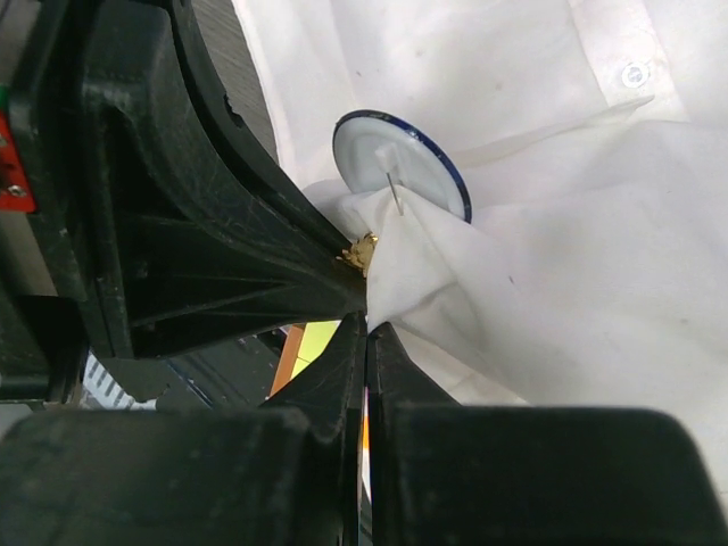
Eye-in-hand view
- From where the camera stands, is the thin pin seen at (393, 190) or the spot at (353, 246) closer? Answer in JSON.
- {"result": "thin pin seen at (393, 190)"}
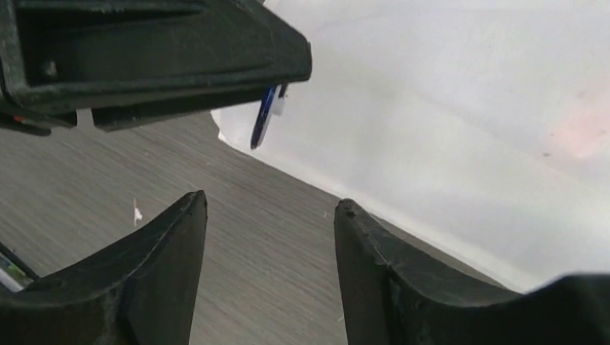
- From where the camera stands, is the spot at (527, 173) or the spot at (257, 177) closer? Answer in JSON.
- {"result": "spot at (527, 173)"}
